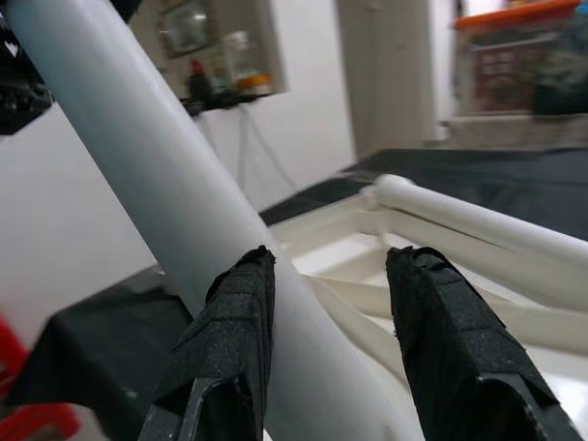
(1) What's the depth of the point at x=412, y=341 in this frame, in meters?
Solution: 0.08m from the camera.
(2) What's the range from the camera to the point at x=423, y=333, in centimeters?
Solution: Looks like 8cm.
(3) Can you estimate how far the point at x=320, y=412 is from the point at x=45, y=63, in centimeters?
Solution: About 14cm.
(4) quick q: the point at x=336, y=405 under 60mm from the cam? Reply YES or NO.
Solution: NO
